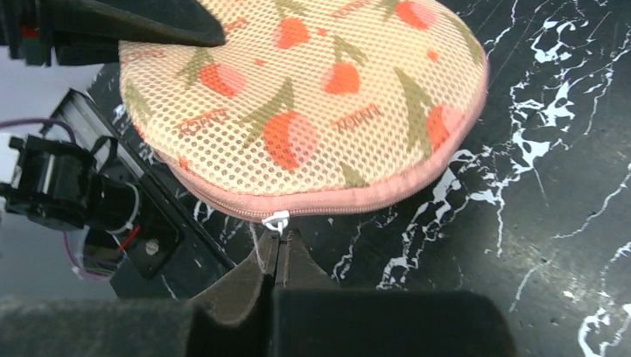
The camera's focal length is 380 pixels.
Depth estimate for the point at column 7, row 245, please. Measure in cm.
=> 58.0 centimetres
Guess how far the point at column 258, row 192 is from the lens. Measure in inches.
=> 5.7 inches
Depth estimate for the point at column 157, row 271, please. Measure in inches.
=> 16.7 inches
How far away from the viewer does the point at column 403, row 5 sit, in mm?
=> 198 millimetres
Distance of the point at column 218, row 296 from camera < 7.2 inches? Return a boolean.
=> True
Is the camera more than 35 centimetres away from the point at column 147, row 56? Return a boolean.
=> False
